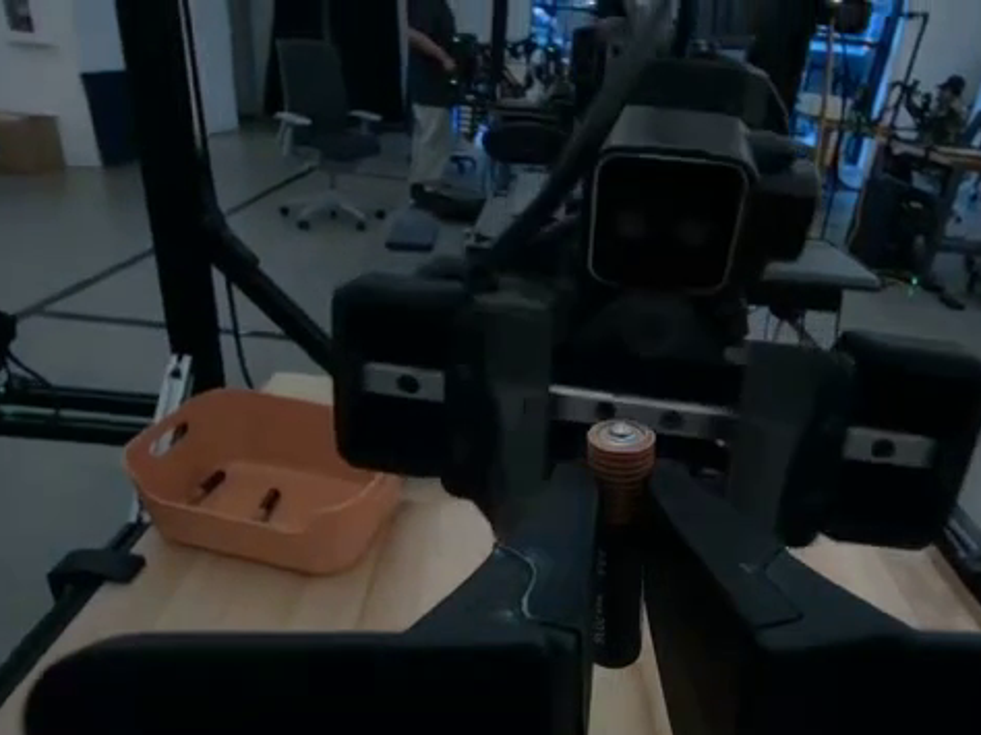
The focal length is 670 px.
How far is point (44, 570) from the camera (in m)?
0.531
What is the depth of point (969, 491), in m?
2.340
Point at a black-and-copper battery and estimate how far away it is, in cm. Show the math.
Location: (619, 442)
Edge pixels: (621, 421), (621, 665)
Apparent size = 665 - 421 = 244 px
Physical size ≈ 3.8 cm
Depth = focal length × physical size / apparent size = 670 × 3.8 / 244 = 10.4 cm
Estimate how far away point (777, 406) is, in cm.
17.1
